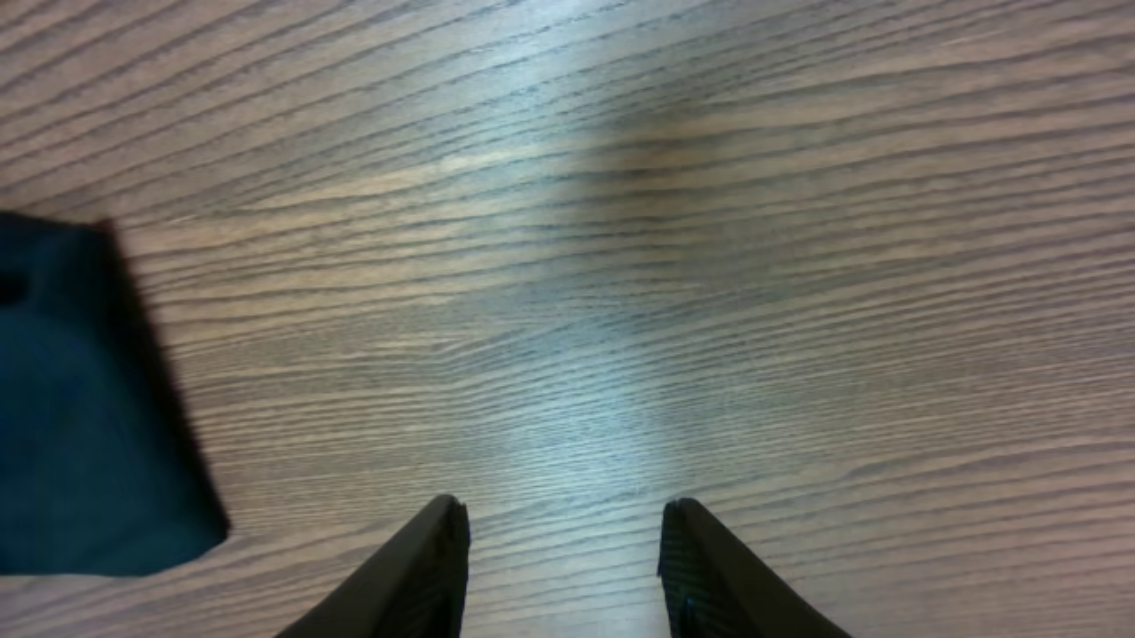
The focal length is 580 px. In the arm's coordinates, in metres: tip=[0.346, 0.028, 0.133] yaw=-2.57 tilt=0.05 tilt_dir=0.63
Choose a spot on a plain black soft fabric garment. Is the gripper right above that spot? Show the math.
Plain black soft fabric garment: at (112, 513)
Where the gripper would land: (584, 254)
Offset right in the image: about -0.232 m
Offset up in the image: about -0.136 m
Image right, in the arm's axes = (cos(yaw), sin(yaw)) = (cos(-2.57), sin(-2.57)) = (-0.841, -0.541)
Image up, in the arm's axes = (-sin(yaw), cos(yaw)) = (0.541, -0.841)
Move = offset right * image right + offset up * image up = -0.232 * (-0.841, -0.541) + (-0.136) * (0.541, -0.841) = (0.122, 0.240) m
Goal = tip + move = (0.346, 0.028) + (0.122, 0.240) = (0.468, 0.268) m
Length of the move = sqrt(0.122^2 + 0.240^2) = 0.269 m
Lined up (within 0.02 m)? 0.269 >= 0.02, so no
